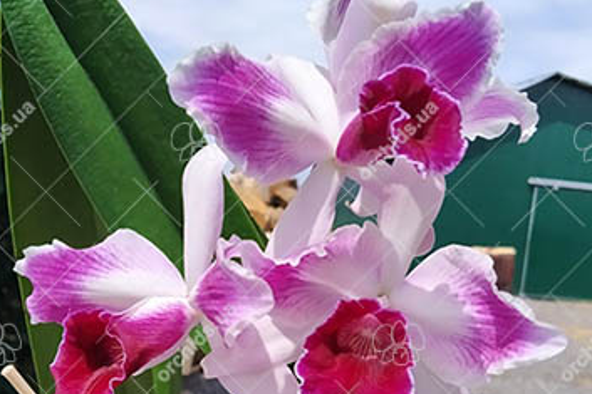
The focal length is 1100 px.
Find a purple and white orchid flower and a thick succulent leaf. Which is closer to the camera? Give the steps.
Purple and white orchid flower: at (354, 98), depth ≈ 36.2 cm
Thick succulent leaf: at (72, 223), depth ≈ 46.7 cm
Compare the depths: 36.2 < 46.7
Answer: purple and white orchid flower
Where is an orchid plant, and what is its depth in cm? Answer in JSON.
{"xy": [259, 294], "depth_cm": 35.1}
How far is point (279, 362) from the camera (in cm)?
37.2
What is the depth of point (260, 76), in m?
0.360
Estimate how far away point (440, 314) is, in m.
0.369
